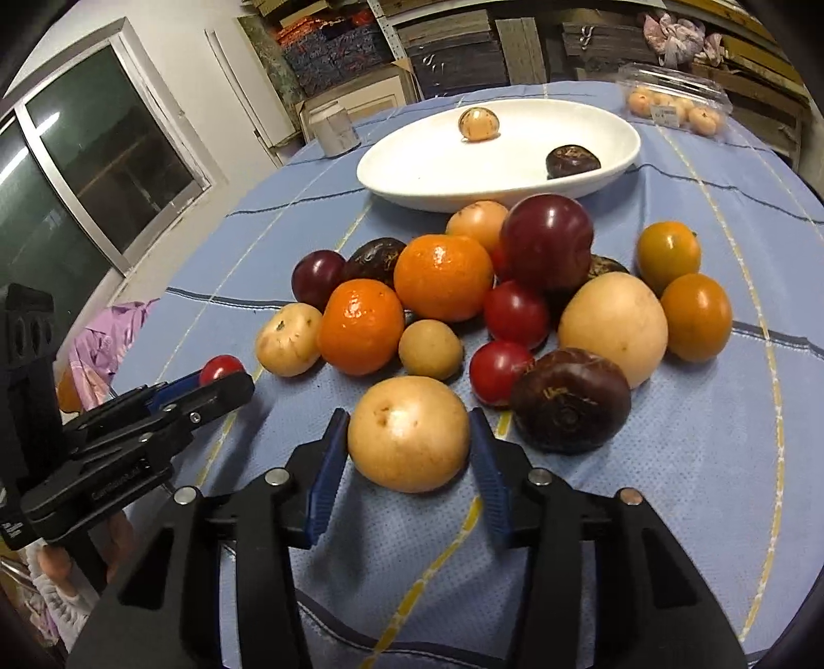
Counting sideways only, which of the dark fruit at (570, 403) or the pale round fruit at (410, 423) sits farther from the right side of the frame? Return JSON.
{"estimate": "the pale round fruit"}
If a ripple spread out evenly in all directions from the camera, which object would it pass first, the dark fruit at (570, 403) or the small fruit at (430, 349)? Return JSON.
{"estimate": "the dark fruit"}
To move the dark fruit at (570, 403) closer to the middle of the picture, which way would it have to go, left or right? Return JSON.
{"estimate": "left"}
